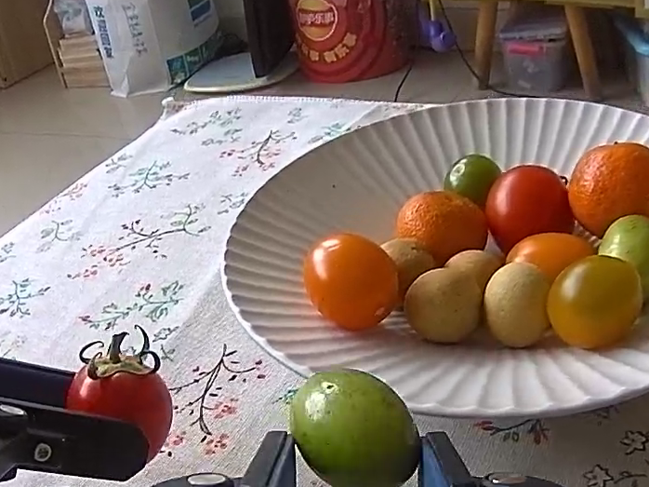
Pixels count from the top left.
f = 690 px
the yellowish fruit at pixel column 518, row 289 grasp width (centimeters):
2.1
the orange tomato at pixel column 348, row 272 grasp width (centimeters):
3.4
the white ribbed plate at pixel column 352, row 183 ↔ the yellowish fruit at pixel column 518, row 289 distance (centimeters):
11.6
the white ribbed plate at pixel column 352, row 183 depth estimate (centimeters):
31.2
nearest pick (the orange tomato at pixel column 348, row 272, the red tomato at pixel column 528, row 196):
orange tomato
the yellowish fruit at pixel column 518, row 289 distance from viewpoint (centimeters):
22.1
